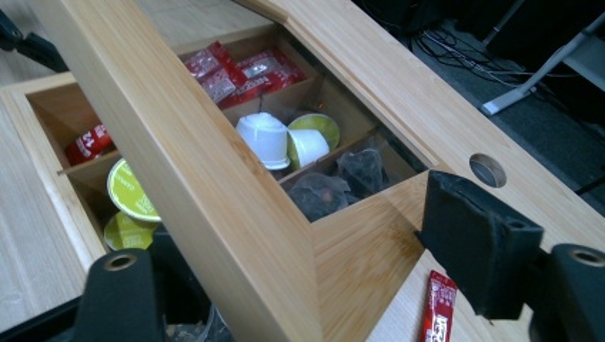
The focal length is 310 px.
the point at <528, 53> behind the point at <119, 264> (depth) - 70.9 in
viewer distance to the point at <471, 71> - 69.8 in
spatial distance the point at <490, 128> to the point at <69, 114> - 18.6 in
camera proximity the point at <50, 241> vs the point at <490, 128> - The point at <50, 241>
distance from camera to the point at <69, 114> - 9.0 in
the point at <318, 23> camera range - 18.0 in
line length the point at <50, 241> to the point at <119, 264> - 8.4 in
